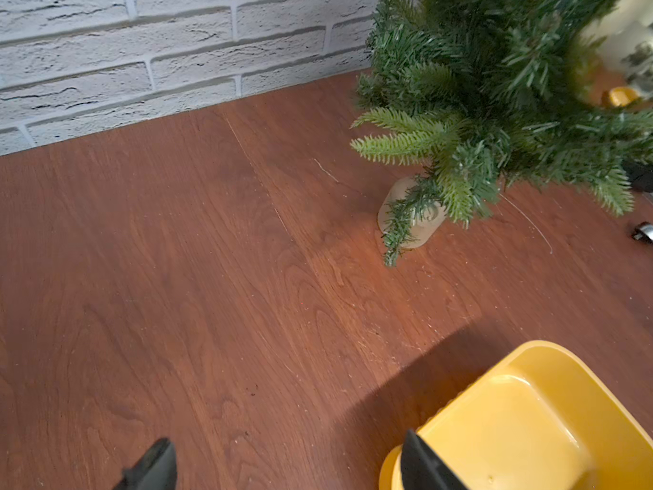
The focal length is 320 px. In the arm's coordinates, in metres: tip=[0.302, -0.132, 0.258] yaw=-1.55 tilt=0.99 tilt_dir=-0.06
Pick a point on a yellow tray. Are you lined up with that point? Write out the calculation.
Yellow tray: pixel (538, 438)
Where the gripper would land if lowered vertically: (262, 455)
Gap right in the image ≈ 0.293 m
Gap up in the image ≈ 0.013 m
Image right, in the arm's axes = (cos(yaw), sin(yaw)) = (cos(-1.55), sin(-1.55)) = (0.021, -1.000)
Image up, in the arm's axes = (-sin(yaw), cos(yaw)) = (1.000, 0.021)
Move = gap right × image right + gap up × image up = 0.293 × (0.021, -1.000) + 0.013 × (1.000, 0.021) = (0.019, -0.293) m
Goal = tip + move = (0.302, -0.132) + (0.019, -0.293) = (0.321, -0.425) m
Length of the move = √(0.019² + (-0.293)²) = 0.294 m
Lined up (within 0.02 m)? 0.294 ≥ 0.02, so no
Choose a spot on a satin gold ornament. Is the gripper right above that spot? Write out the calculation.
Satin gold ornament: pixel (643, 51)
Where the gripper would land if lowered vertically: (262, 455)
Gap right in the image ≈ 0.164 m
Gap up in the image ≈ 0.152 m
Image right, in the arm's axes = (cos(yaw), sin(yaw)) = (cos(-1.55), sin(-1.55)) = (0.021, -1.000)
Image up, in the arm's axes = (-sin(yaw), cos(yaw)) = (1.000, 0.021)
Move = gap right × image right + gap up × image up = 0.164 × (0.021, -1.000) + 0.152 × (1.000, 0.021) = (0.155, -0.161) m
Goal = tip + move = (0.302, -0.132) + (0.155, -0.161) = (0.457, -0.293) m
Length of the move = √(0.155² + (-0.161)²) = 0.223 m
Lined up (within 0.02 m)? 0.223 ≥ 0.02, so no
